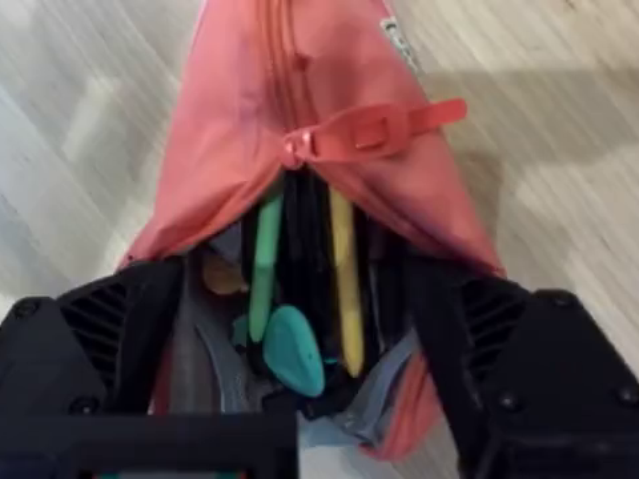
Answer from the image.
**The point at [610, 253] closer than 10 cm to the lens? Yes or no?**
no

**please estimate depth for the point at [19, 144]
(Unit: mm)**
The camera is 264 mm from the point at [19, 144].

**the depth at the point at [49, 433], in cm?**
10 cm or so.

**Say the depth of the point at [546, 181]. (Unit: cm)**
22 cm from the camera.

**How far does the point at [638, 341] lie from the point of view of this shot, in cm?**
Looks like 23 cm.

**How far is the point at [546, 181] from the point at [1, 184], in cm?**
29 cm or so.

